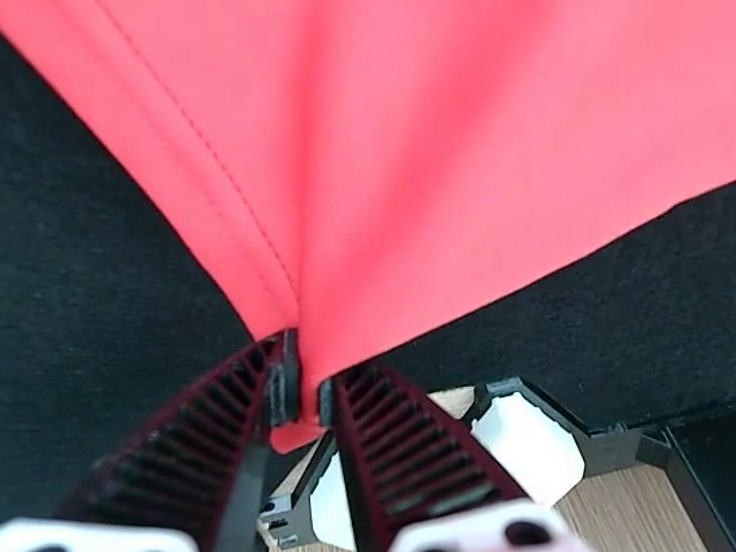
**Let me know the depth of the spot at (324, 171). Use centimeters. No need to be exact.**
13 cm.

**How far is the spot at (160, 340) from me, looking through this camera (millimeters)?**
177 mm.

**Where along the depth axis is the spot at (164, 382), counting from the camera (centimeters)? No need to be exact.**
19 cm.

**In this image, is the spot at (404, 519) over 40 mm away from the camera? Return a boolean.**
True

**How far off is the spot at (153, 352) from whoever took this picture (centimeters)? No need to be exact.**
18 cm.

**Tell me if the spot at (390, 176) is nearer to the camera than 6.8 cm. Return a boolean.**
False

